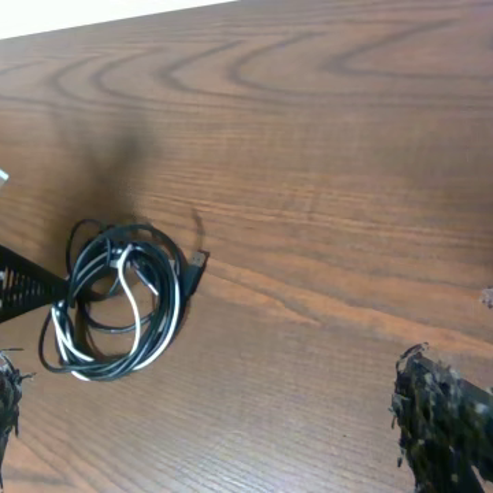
How far apart are the jaw tips and the wooden side board at (x=378, y=145)? Reply in plain English.
The wooden side board at (x=378, y=145) is located 33.0 centimeters from the end effector's fingertips.

